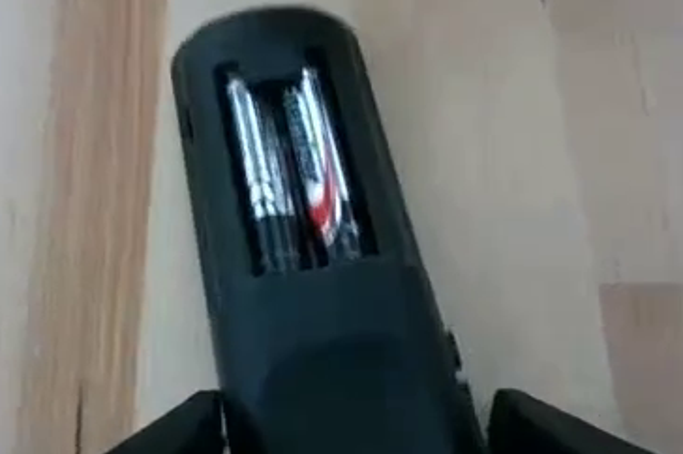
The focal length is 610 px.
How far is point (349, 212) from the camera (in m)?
0.102
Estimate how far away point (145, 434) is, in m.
0.085
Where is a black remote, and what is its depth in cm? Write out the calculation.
Location: (327, 344)
Endpoints: (214, 353), (439, 315)
Span in pixels = √((439 − 214)² + (353 − 315)²) = 228 px
Real span ≈ 3.7 cm
Distance = focal length × real span ÷ span in pixels = 610 × 3.7 ÷ 228 = 9.9 cm
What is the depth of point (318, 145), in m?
0.106
